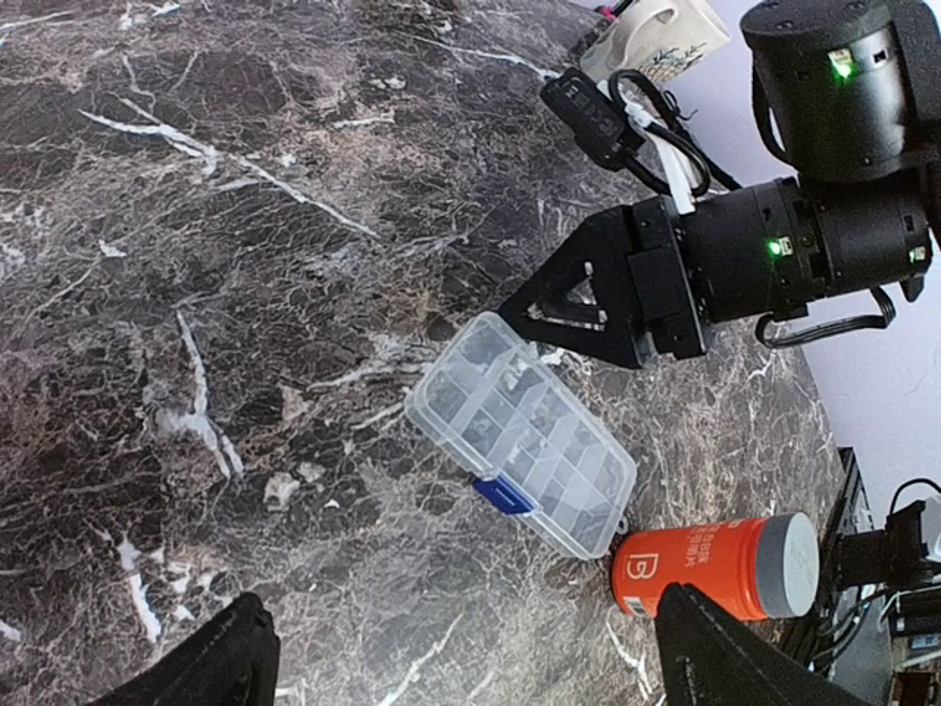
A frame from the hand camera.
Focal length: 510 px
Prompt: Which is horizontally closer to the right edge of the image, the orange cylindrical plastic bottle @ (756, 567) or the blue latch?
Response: the orange cylindrical plastic bottle

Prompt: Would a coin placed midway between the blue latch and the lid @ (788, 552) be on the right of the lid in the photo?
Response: no

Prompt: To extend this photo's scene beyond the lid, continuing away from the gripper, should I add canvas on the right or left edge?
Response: right

